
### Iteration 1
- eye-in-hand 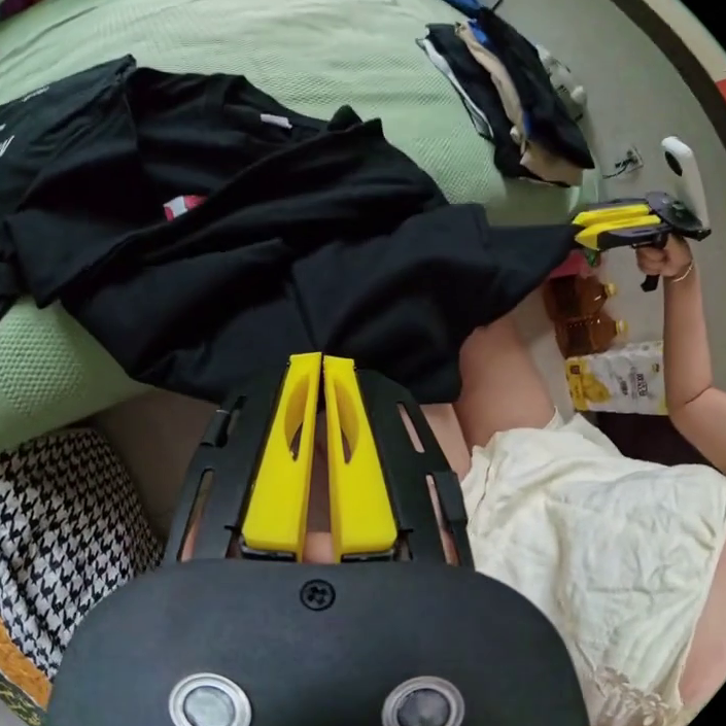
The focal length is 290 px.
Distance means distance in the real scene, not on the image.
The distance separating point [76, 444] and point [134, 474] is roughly 229 mm.
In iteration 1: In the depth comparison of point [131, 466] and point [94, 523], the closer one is point [94, 523].

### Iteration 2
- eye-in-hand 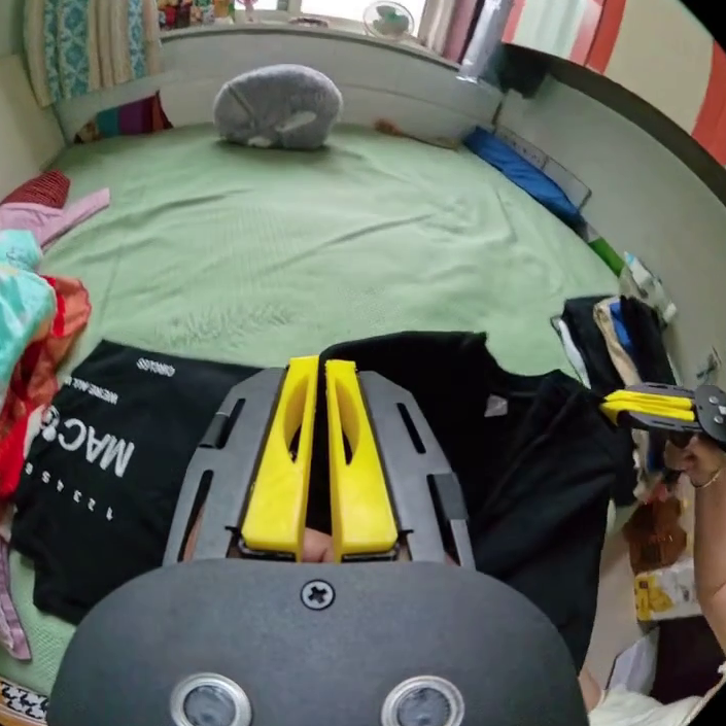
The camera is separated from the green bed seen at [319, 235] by 547 mm.
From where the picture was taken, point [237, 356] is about 362 mm away.
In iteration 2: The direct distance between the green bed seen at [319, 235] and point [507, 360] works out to 428 mm.
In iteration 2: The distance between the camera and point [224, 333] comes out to 379 mm.
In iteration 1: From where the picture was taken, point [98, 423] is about 517 mm away.
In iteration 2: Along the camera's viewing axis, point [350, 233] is 574 mm out.
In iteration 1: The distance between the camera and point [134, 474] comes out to 553 mm.
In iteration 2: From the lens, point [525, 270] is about 680 mm away.
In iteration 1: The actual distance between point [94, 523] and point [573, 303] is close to 1856 mm.
